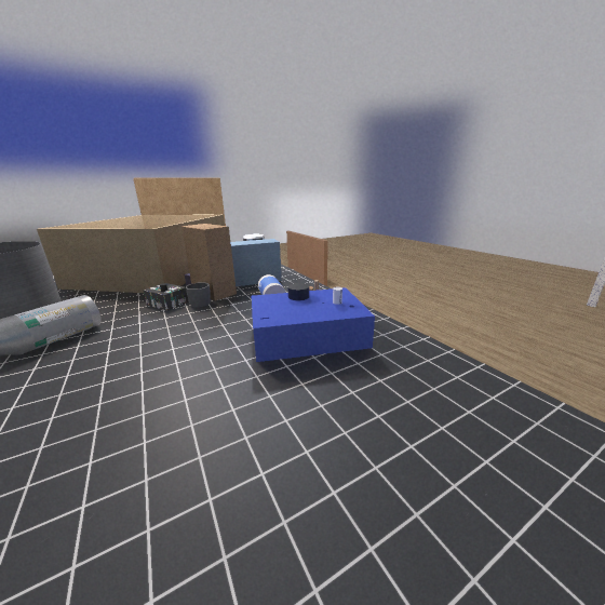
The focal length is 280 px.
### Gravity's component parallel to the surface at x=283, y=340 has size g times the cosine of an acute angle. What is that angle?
Approximately 0°

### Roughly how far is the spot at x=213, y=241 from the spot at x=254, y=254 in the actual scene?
Approximately 5.8 in

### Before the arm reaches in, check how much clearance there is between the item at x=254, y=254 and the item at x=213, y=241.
Approximately 0.4 in

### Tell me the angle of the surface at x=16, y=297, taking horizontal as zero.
Approximately 89°

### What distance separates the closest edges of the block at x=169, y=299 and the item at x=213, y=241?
Approximately 1.8 in

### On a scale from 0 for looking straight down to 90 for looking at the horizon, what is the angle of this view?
Approximately 68°

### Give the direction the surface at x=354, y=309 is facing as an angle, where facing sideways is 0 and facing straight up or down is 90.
Approximately 89°

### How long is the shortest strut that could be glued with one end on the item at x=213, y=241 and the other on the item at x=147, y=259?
Approximately 2.4 in

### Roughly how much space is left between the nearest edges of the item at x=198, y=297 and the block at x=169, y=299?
Approximately 0.3 in

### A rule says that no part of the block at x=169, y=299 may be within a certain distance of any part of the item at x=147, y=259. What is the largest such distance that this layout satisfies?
Approximately 1.1 in

